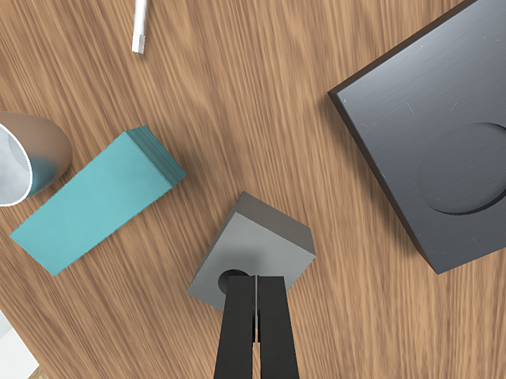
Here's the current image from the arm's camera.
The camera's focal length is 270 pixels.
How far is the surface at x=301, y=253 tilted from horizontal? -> 1°.
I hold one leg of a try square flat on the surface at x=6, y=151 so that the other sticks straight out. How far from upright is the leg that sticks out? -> 75°.
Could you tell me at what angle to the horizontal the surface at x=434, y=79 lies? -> 0°.
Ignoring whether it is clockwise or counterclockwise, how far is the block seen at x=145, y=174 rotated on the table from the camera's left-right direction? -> 37°.
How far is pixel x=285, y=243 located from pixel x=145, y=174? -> 98 millimeters.
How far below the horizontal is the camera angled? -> 68°.
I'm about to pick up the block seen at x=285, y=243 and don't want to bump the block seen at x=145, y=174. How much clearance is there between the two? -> 41 millimeters.
